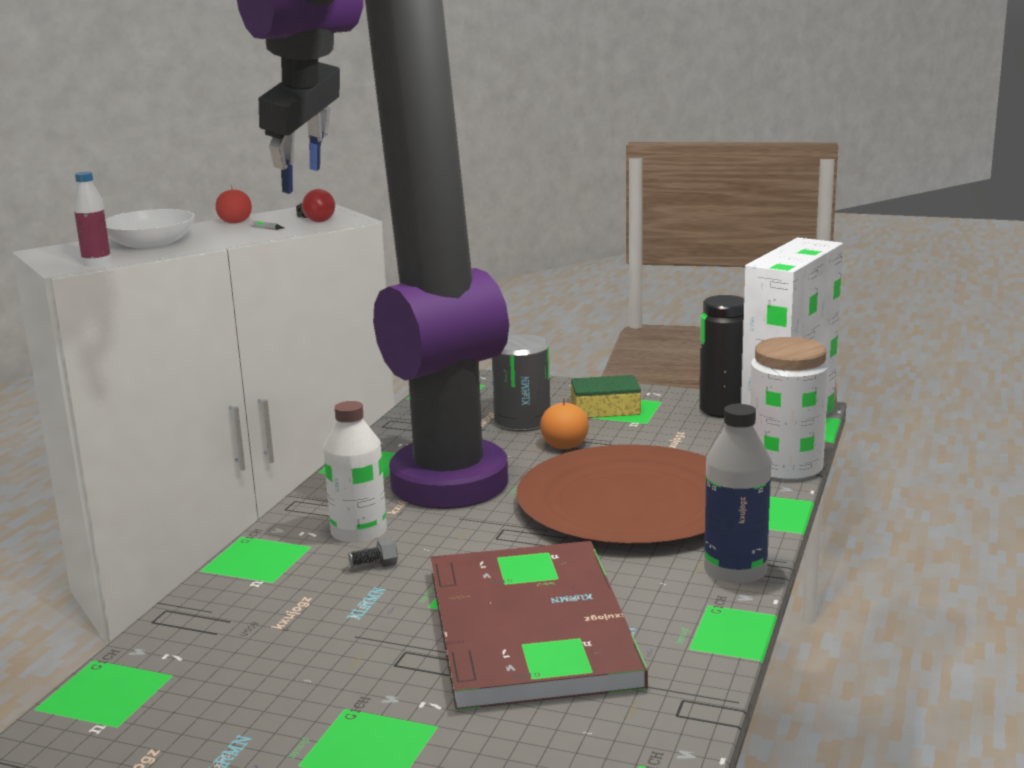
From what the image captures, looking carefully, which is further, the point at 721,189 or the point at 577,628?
the point at 721,189

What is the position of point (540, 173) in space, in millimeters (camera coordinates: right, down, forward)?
(107, -790, 4804)

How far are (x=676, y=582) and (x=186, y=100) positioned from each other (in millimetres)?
3169

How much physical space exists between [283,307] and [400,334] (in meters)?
1.132

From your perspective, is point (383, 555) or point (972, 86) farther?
point (972, 86)

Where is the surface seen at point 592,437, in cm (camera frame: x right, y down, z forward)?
(10.2, 6.8, 162.3)

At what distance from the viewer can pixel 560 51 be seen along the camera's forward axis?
4.704m

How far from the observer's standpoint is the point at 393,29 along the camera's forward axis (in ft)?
4.316

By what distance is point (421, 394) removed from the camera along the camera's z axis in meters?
1.430

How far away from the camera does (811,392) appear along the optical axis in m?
1.440

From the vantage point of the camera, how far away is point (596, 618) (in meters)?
1.171

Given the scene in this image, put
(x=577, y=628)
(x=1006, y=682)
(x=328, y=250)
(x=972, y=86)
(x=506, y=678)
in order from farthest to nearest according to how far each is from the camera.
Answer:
1. (x=972, y=86)
2. (x=328, y=250)
3. (x=1006, y=682)
4. (x=577, y=628)
5. (x=506, y=678)

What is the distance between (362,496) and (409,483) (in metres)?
0.097

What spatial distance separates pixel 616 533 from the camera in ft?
4.422

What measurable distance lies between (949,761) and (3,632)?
1.773 metres

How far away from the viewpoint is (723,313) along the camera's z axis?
161.7 cm

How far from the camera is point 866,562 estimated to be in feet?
8.774

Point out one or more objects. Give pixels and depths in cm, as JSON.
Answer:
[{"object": "can", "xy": [521, 383], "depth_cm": 162.2}, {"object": "book", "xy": [533, 626], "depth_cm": 116.2}]
